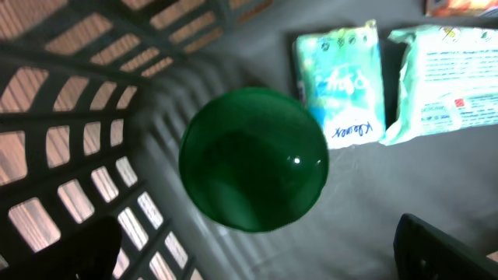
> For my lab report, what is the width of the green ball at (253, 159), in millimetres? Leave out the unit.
64
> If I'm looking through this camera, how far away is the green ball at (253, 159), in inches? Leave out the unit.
4.3
